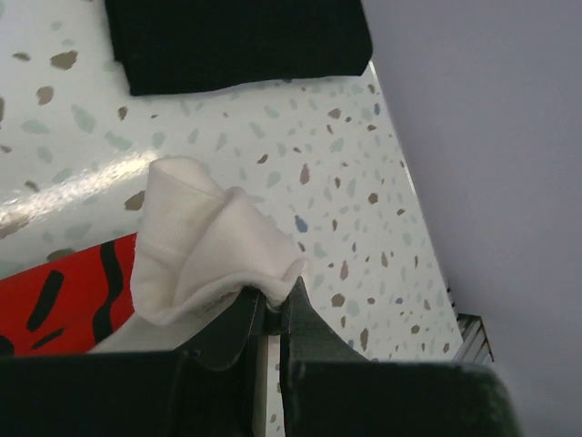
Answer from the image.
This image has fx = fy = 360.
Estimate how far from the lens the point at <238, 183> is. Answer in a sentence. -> The point at <238, 183> lies at roughly 32.5 centimeters from the camera.
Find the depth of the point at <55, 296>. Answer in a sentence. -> The distance between the camera and the point at <55, 296> comes out to 21.1 centimeters.
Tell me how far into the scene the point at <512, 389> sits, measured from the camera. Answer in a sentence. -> The point at <512, 389> sits 62.3 centimeters from the camera.
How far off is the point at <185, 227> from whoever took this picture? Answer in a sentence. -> In this image, the depth of the point at <185, 227> is roughly 13.6 centimeters.
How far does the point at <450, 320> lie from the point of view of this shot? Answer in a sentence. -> The distance from the camera to the point at <450, 320> is 55.4 centimeters.
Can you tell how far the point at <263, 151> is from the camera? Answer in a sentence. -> Measured from the camera, the point at <263, 151> is 34.4 centimeters away.
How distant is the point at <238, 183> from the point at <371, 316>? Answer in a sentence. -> The distance from the point at <371, 316> to the point at <238, 183> is 23.6 centimeters.
